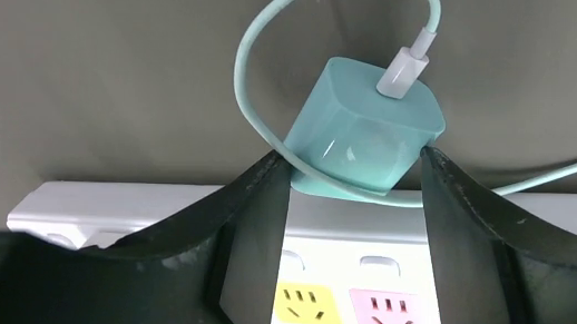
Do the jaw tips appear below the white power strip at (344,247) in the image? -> No.
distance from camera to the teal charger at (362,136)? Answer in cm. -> 13.4 cm.
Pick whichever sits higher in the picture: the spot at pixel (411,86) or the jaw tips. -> The spot at pixel (411,86).
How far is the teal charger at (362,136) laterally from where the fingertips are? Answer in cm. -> Right by 0.2 cm.
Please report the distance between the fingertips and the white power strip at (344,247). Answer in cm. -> 4.5 cm.
